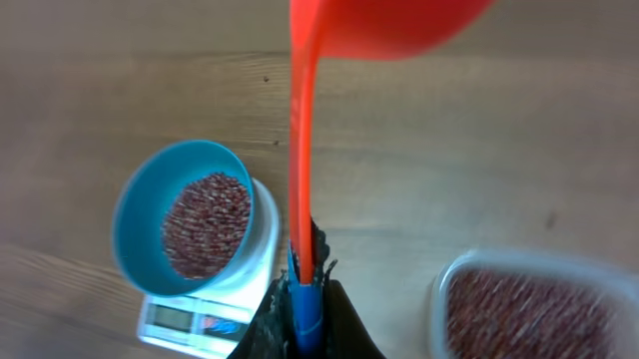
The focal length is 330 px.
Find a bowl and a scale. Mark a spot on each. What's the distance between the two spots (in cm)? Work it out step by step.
Bowl: at (192, 159), depth ≈ 38.6 cm
Scale: at (196, 323), depth ≈ 38.1 cm
Difference in the image plane ≈ 19.5 cm
Depth difference = 38.6 − 38.1 = 0.5 cm
Total distance = √(difference in the image plane² + depth difference²) = √(19.5² + 0.5²) = 19.5 cm
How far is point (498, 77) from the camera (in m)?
0.416
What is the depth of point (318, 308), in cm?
6.9
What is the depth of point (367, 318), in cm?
35.5
